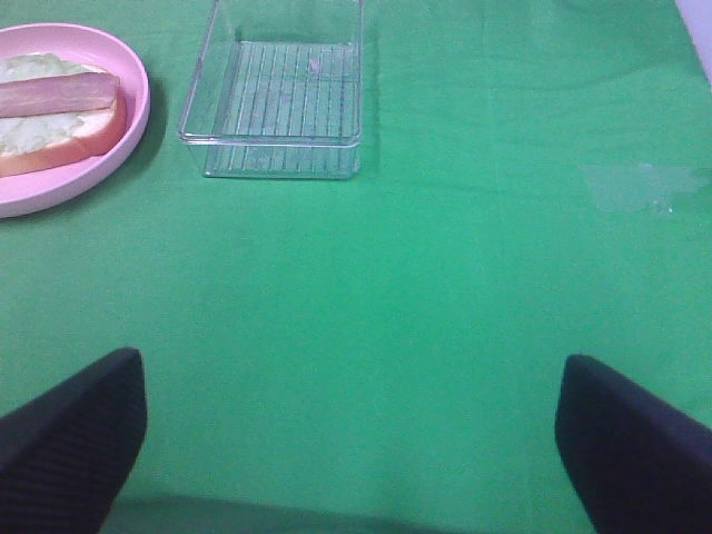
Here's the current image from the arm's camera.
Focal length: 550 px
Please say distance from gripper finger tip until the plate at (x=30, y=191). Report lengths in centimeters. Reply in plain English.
The plate at (x=30, y=191) is 38.8 cm away.
